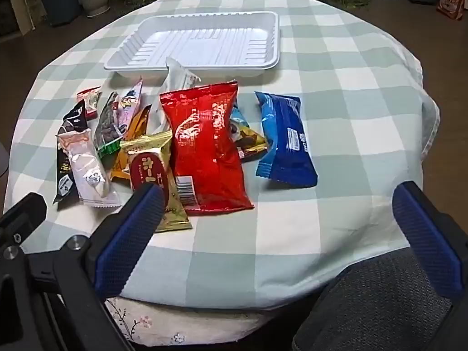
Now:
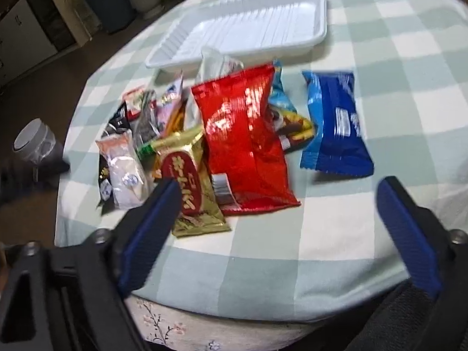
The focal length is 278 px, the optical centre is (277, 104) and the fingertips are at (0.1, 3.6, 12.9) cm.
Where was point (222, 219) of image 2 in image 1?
[185, 217]
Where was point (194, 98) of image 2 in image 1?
[160, 105]
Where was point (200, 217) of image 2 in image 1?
[165, 215]
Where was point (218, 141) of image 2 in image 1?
[186, 147]
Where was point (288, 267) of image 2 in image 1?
[247, 261]
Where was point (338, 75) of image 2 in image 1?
[288, 98]
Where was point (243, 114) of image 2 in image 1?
[210, 124]
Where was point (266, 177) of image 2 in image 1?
[226, 182]
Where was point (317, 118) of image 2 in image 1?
[272, 134]
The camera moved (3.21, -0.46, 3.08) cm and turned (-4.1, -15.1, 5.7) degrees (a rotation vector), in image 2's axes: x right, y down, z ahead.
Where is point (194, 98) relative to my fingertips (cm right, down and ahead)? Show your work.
In image 1: (160, 105)
Lens distortion: too large to triangulate
Depth by eye ≈ 23.6 cm
Right of the camera ≈ -7.3 cm
Down from the camera ≈ -0.5 cm
From the fingertips = (right, down, depth) - fingertips = (-7.3, -0.5, 23.6) - (0.1, 3.6, 12.9) = (-7.4, -4.1, 10.7) cm
If I closed now, would that point be between the fingertips? no
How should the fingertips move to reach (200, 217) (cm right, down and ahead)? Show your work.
In image 1: (165, 215)
Lens distortion: too large to triangulate
Depth by eye ≈ 19.5 cm
Right of the camera ≈ -6.0 cm
Down from the camera ≈ 8.7 cm
From the fingertips = (right, down, depth) - fingertips = (-6.0, 8.7, 19.5) - (0.1, 3.6, 12.9) = (-6.1, 5.1, 6.6) cm
If I closed now, would that point be between the fingertips? no
